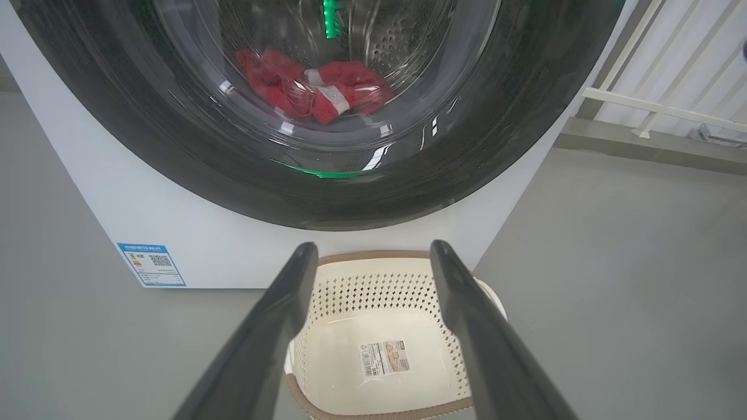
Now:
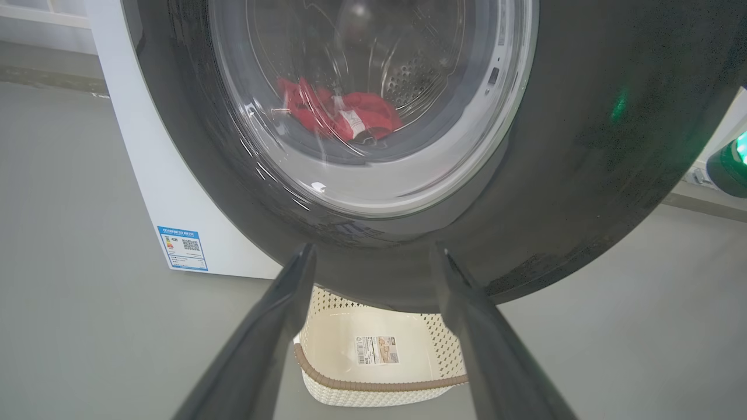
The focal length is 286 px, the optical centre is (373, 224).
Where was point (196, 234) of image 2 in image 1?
[163, 248]
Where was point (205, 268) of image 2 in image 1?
[183, 284]
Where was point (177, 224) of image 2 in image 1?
[140, 239]
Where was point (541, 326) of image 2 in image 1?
[559, 311]
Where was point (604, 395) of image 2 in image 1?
[633, 381]
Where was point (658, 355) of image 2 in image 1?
[682, 329]
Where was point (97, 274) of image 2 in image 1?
[60, 303]
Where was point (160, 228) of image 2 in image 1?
[121, 246]
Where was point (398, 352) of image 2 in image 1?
[408, 357]
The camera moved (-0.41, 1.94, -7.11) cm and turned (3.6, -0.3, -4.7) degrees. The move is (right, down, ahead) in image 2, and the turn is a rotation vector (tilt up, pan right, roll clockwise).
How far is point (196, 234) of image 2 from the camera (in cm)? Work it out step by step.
Same point in image 1: (163, 248)
Lens distortion: small
Corrected for the turn = (163, 248) rotated by (-3.6, 0.3, 4.7) degrees = (162, 249)
Disparity in x = 162 - 196 = -34 px
Pixels from centre = 162 - 373 = -211 px
Depth = (focal length * move right - pixels from centre * move ahead) / disparity = (286 * (-0.41) - (-211) * (-7.11)) / (-34) = (-117.26 - 1500.21) / (-34) = -1617.47 / (-34) = 47.6 cm
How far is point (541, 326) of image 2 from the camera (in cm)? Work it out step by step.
Same point in image 1: (559, 311)
Lens distortion: small
Corrected for the turn = (559, 311) rotated by (-3.6, 0.3, 4.7) degrees = (557, 347)
Disparity in y = 347 - 326 = 21 px
Pixels from centre = 347 - 224 = 123 px
Depth = (focal length * move down - pixels from centre * move ahead) / disparity = (286 * 1.94 - 123 * (-7.11)) / 21 = (554.84 - (-874.53)) / 21 = 1429.37 / 21 = 68.1 cm
